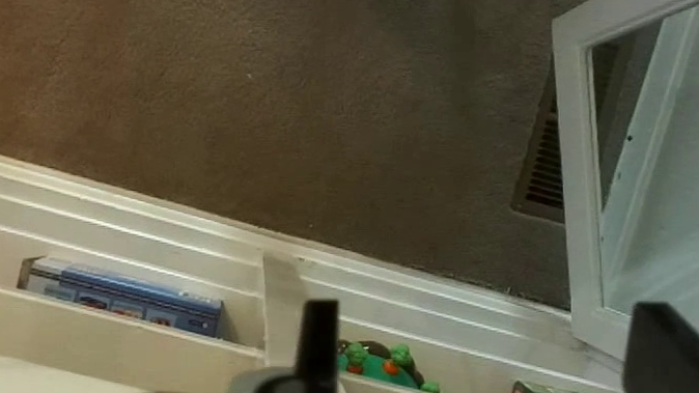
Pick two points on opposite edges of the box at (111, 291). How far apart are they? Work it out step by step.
Real size ≈ 20.2 cm
Edges: (20, 269), (220, 319)
Size in pixels = √((220 − 20)² + (319 − 269)²) = 206 px
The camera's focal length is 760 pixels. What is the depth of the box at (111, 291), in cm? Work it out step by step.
Distance from the camera = focal length × real size / size in pixels = 760 × 20.2 / 206 = 74.5 cm
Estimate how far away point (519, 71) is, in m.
1.238
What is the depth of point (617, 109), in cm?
123.2
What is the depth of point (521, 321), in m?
1.226
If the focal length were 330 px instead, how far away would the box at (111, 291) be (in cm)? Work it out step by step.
Distance from the camera = focal length × real size / size in pixels = 330 × 20.2 / 206 = 32.4 cm
